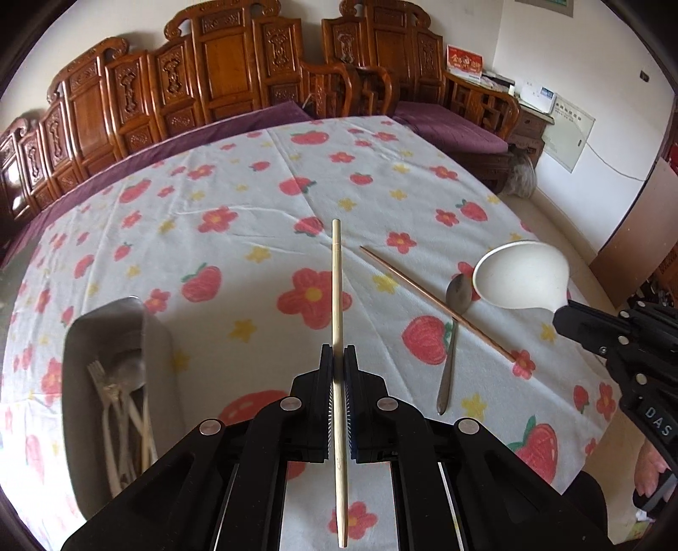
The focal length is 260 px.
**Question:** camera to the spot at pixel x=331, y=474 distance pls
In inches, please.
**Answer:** Looks like 6.3 in.

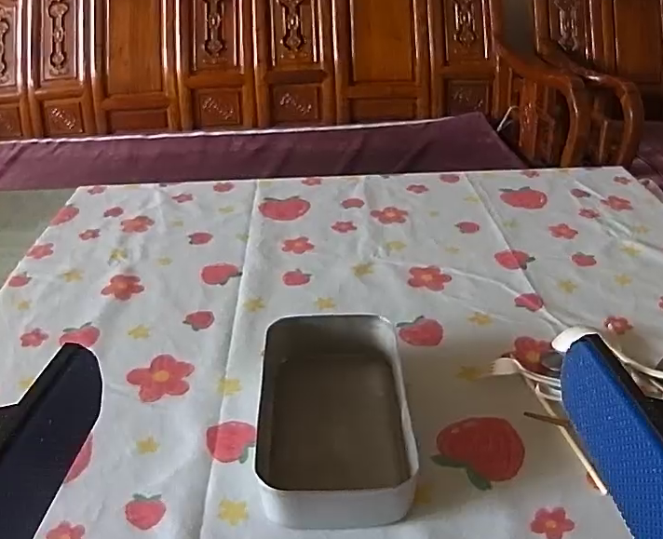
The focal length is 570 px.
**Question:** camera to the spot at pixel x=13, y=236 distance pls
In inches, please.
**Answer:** Looks like 31.8 in.

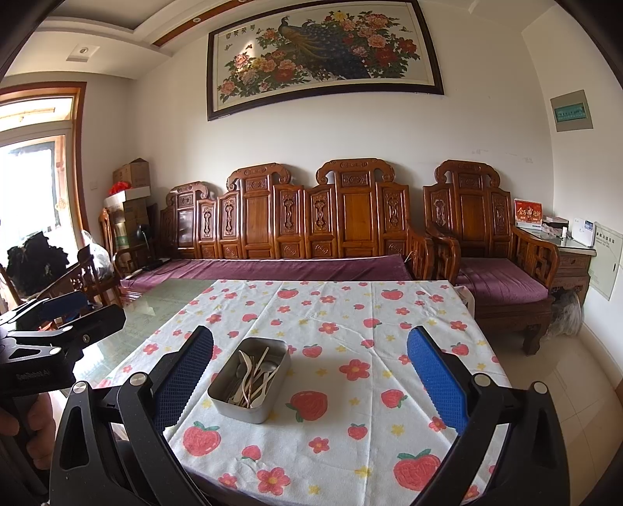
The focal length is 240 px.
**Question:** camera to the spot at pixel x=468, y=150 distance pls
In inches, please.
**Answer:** Looks like 49.4 in.

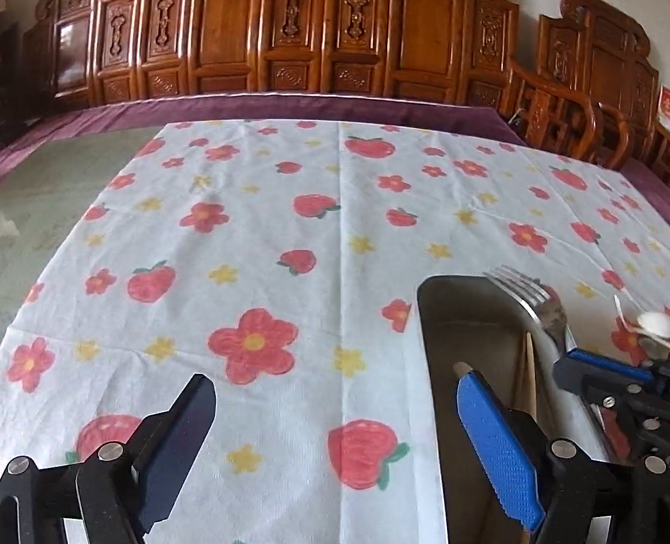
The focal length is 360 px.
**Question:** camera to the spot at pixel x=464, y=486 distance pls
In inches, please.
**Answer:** Looks like 7.6 in.

